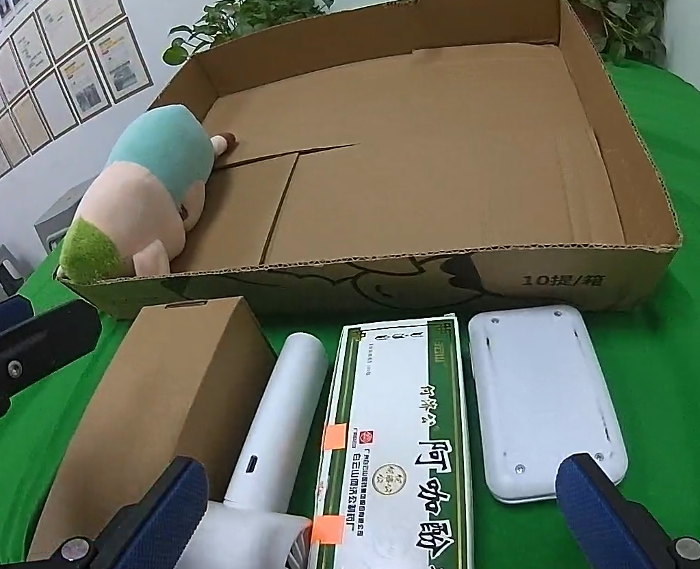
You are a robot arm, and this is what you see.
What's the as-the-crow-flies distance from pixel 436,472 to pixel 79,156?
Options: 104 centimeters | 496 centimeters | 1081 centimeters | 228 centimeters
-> 228 centimeters
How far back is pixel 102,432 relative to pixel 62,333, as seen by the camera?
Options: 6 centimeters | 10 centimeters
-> 6 centimeters
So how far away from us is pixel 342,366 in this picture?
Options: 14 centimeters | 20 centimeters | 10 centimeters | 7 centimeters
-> 20 centimeters
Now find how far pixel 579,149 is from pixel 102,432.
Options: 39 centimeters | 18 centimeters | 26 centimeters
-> 39 centimeters
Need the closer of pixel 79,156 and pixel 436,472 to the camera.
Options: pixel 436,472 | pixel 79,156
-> pixel 436,472
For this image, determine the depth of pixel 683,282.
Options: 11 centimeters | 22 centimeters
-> 22 centimeters
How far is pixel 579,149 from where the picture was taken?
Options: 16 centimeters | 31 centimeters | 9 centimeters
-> 31 centimeters
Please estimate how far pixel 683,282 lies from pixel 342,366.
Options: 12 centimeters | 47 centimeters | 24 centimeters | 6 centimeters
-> 24 centimeters
